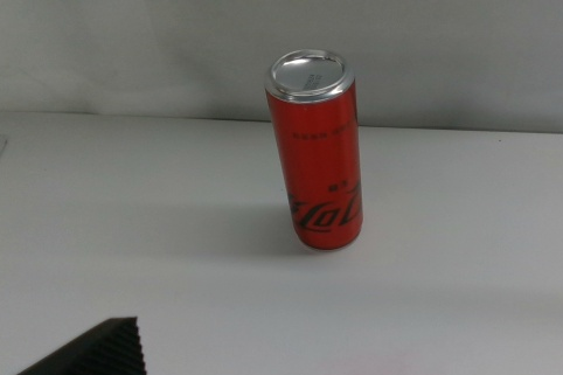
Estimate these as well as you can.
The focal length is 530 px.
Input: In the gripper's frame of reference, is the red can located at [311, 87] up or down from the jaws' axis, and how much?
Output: 3.3cm up.
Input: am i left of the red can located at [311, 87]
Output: Nope.
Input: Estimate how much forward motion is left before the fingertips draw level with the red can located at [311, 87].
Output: ~22.8cm.
